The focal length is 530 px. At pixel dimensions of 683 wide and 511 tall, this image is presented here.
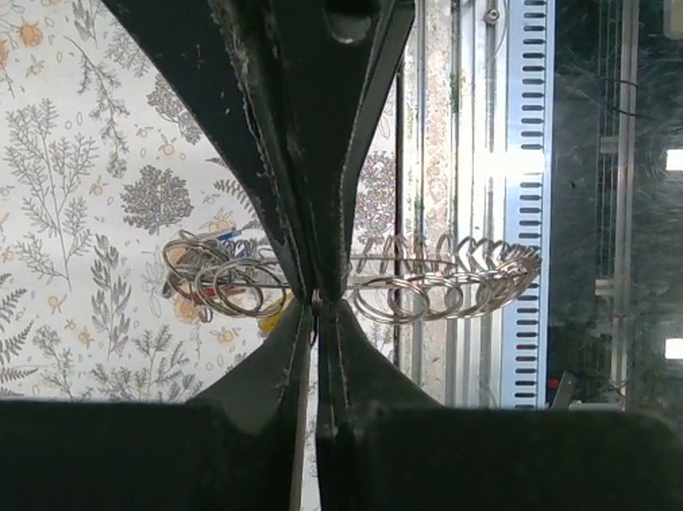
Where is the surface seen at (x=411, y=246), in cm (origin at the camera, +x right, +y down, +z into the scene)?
(6.0, -0.8, 45.9)

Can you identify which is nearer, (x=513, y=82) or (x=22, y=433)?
(x=22, y=433)

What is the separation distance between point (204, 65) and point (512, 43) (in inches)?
16.82

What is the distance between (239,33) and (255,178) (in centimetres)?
3.1

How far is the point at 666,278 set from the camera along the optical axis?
46.6 cm

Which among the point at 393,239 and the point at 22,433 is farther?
the point at 393,239

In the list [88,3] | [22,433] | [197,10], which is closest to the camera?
[22,433]

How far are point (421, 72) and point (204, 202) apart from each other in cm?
21.9

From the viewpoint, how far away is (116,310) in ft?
1.506

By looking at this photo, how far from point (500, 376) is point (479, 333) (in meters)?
0.043

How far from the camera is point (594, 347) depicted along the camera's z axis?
0.470 m

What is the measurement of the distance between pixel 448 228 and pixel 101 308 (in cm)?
31.3

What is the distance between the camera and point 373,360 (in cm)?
9.5

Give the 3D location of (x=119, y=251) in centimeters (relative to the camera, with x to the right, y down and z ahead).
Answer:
(-19.5, -0.4, 45.5)

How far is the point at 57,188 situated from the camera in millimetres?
449

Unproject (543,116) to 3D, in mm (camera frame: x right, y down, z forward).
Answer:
(174, -120, 452)

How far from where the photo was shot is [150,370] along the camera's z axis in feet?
1.523

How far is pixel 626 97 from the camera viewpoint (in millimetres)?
452

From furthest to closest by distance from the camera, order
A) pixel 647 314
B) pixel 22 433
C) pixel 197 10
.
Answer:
pixel 647 314 > pixel 197 10 > pixel 22 433

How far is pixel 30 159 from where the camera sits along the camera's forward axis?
447 mm

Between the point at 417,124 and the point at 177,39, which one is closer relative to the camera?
the point at 177,39

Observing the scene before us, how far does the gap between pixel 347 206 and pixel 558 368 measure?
1.326ft

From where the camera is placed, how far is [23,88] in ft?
1.449
